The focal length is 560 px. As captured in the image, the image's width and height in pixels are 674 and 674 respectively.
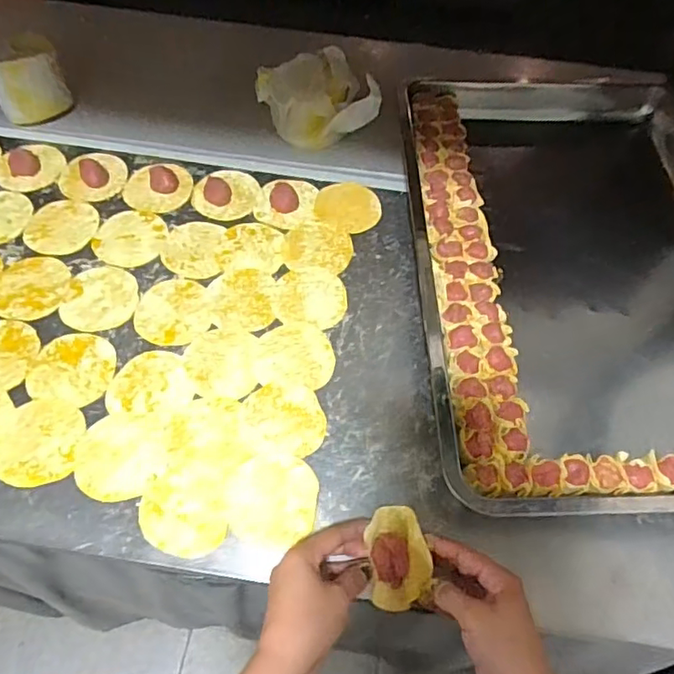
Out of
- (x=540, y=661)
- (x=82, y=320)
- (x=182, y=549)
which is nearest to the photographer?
(x=540, y=661)

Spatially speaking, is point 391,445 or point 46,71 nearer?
point 391,445

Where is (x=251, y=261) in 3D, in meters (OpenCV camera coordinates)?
(-0.098, -0.087, 0.645)

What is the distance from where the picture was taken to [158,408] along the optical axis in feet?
1.79

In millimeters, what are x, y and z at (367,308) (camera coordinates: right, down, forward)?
(34, -31, 619)

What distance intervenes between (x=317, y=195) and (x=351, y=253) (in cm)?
10.0

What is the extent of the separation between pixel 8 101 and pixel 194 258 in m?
0.35

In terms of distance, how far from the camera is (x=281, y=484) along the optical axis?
50.9cm

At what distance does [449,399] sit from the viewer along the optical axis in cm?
52.8

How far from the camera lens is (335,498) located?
508 mm

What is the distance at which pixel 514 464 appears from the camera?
0.50 metres

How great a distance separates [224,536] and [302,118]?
0.53 meters

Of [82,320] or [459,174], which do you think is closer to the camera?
[82,320]

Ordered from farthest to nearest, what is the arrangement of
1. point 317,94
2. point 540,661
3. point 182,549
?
point 317,94 → point 182,549 → point 540,661

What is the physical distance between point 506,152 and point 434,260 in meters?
0.28

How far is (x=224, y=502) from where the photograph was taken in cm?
49.8

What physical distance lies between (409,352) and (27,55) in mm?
602

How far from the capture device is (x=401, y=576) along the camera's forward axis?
0.46 metres

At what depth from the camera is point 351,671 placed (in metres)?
1.20

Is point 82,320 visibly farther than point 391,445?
Yes

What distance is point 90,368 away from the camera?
22.20 inches

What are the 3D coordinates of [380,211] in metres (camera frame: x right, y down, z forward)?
(0.053, -0.155, 0.693)

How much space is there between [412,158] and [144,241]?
330mm
